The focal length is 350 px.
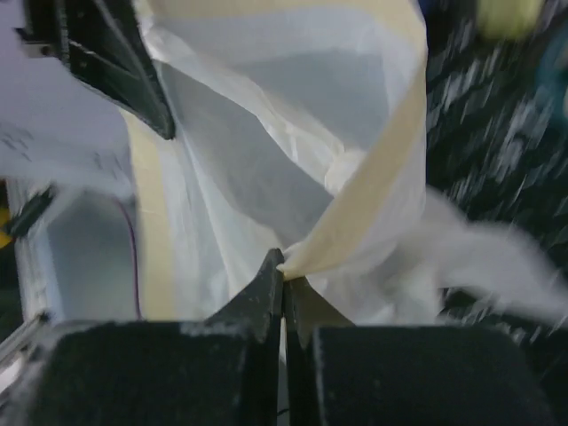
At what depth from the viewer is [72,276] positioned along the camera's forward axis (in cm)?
80.3

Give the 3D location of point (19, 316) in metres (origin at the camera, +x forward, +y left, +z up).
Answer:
(0.865, 0.676, -0.251)

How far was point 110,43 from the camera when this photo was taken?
19.6 cm

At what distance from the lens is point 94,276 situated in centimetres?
76.8

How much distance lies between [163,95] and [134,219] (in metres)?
0.610

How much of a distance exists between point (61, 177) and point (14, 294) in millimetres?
625

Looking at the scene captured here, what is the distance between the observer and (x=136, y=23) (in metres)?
0.192

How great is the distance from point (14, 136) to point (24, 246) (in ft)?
2.053

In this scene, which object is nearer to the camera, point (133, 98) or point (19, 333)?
point (133, 98)

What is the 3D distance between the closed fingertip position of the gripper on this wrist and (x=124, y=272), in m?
0.677

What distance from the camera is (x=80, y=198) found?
0.854 metres

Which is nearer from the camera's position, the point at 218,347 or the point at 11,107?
the point at 218,347

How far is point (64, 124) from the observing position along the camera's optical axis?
77.8cm

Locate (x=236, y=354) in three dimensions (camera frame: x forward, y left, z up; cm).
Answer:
(3.6, 0.5, -1.4)

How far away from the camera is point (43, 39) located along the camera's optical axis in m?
0.208

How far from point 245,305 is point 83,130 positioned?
89.4 centimetres

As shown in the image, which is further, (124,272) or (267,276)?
(124,272)

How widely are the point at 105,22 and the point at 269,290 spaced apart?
0.185 meters

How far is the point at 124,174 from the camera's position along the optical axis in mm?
532

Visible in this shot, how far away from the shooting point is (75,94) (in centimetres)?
73.7

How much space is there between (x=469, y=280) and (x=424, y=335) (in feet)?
1.265

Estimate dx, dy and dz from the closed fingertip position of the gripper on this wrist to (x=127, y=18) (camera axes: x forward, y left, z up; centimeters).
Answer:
(3.9, 8.6, 12.8)

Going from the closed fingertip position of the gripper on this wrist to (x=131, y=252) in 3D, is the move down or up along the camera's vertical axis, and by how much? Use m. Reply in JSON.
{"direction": "down", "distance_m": 0.056}

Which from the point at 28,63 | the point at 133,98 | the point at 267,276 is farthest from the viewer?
the point at 28,63

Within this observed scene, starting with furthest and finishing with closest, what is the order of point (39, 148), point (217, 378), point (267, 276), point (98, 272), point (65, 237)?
point (65, 237)
point (98, 272)
point (39, 148)
point (267, 276)
point (217, 378)

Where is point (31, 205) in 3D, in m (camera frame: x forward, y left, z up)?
(0.912, 0.680, 0.030)

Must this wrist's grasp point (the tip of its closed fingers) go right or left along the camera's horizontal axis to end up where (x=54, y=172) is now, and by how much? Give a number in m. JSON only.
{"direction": "left", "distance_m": 0.318}
